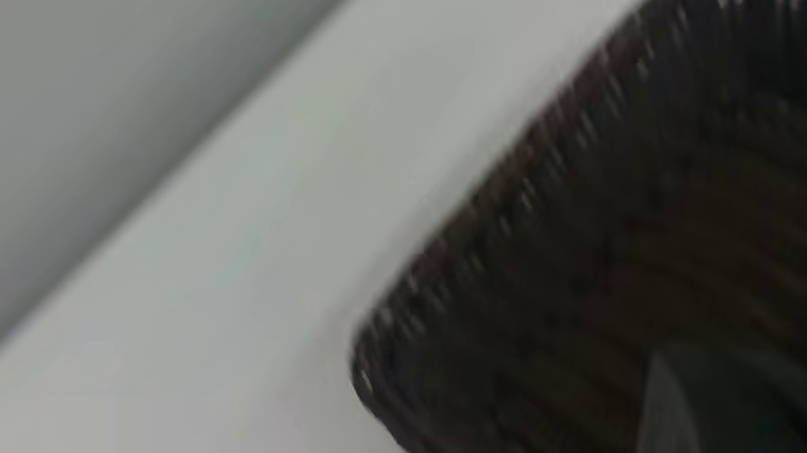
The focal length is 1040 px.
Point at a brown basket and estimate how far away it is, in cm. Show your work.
Position in the image: (676, 205)
Edges: (540, 116), (775, 349)
Size in pixels = √((775 - 540)² + (349 - 116)²) = 331 px
True size ≈ 16.3 cm
Depth = focal length × true size / size in pixels = 1040 × 16.3 / 331 = 51.2 cm
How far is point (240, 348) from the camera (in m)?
0.636
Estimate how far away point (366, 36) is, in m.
0.740
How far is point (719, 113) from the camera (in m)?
0.585
